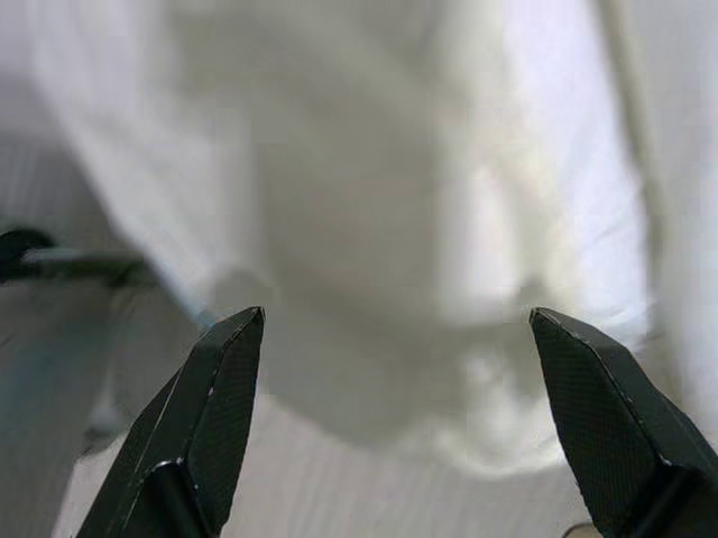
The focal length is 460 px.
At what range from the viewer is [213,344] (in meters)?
0.088

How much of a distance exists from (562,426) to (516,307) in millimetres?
36

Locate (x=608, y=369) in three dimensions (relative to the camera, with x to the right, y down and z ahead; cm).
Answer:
(4.5, 1.9, 8.1)

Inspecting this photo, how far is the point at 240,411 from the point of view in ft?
0.305

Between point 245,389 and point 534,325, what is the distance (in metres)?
0.071

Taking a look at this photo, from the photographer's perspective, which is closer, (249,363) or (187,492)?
(187,492)

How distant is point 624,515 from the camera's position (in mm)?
76

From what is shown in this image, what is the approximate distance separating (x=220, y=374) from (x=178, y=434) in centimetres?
1.5

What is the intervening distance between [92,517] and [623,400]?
0.085 meters

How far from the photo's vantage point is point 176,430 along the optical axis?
0.227 feet

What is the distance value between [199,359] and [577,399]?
0.075 meters

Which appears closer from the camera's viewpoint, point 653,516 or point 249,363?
point 653,516

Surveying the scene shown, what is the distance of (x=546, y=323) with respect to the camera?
4.14 inches

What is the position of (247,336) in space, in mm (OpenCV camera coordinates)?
(-25, 16, 100)

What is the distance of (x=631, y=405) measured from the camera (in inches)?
2.95

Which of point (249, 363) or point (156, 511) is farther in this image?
point (249, 363)

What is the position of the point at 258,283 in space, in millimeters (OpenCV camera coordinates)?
(-31, 6, 136)

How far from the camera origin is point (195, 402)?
0.074 meters

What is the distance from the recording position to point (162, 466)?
64 millimetres

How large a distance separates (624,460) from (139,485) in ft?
0.248

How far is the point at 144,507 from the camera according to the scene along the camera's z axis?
0.210ft
